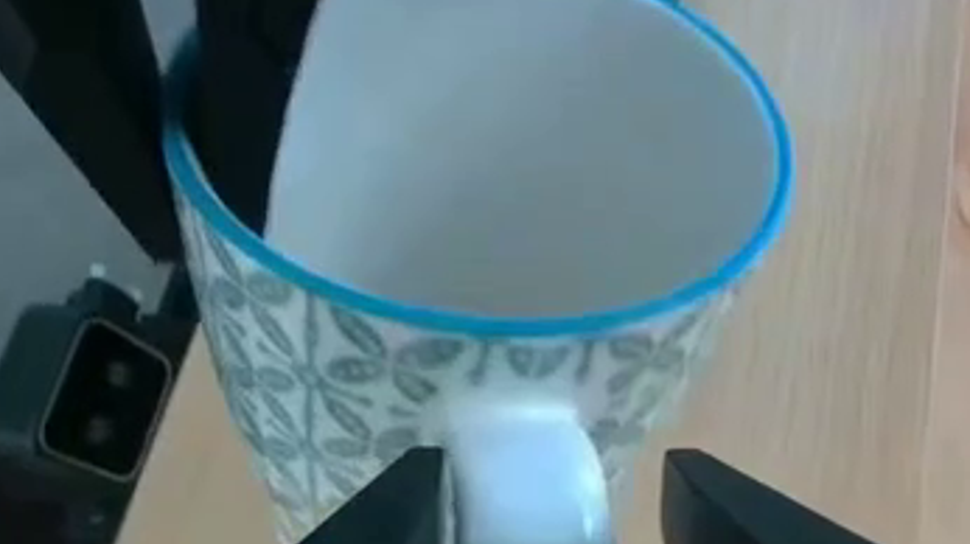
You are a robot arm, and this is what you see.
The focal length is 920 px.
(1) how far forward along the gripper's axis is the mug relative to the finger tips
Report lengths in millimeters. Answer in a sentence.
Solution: For the fingertips to be even with the mug, the arm must advance 55 millimetres.
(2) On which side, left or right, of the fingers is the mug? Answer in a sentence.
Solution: Relative to the end effector, the mug falls on the left.
